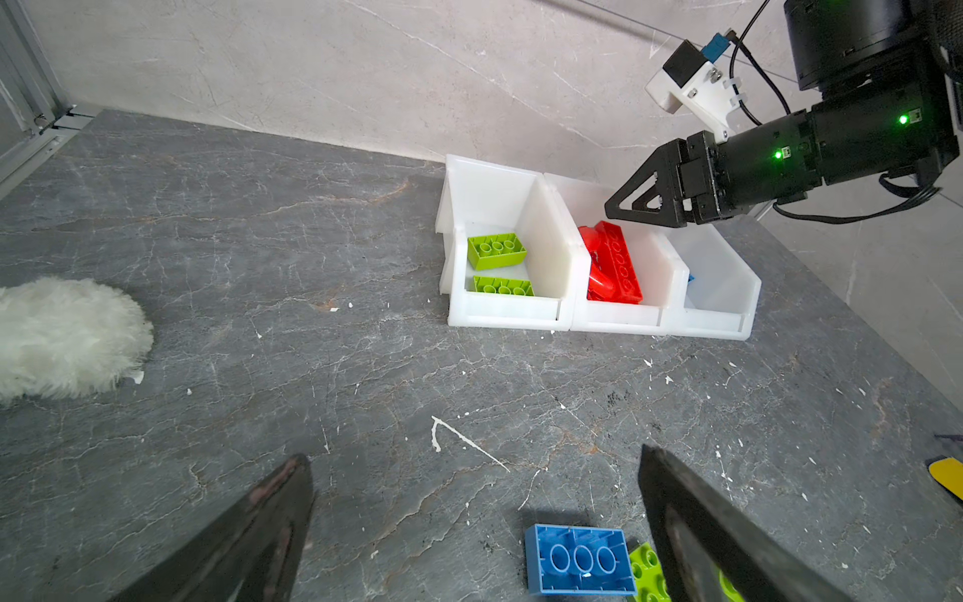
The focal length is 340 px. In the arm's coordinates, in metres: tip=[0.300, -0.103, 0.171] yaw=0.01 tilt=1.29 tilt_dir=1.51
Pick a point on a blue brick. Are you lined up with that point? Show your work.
Blue brick: pixel (578, 560)
Spot straight below the gripper: (412, 582)
Error right in the image ≈ 0.104 m
Error up in the image ≈ 0.011 m
Image right, in the arm's axes = (cos(yaw), sin(yaw)) = (cos(0.01), sin(0.01)) = (1.000, 0.010)
Image up, in the arm's axes = (-sin(yaw), cos(yaw)) = (-0.010, 1.000)
Move = error right · image right + error up · image up = 0.104 · (1.000, 0.010) + 0.011 · (-0.010, 1.000) = (0.104, 0.012) m
Target = tip + move = (0.300, -0.103) + (0.104, 0.012) = (0.404, -0.091) m
Distance to move = √(0.104² + 0.012²) = 0.105 m
Lined up (within 0.02 m)? 0.105 ≥ 0.02, so no
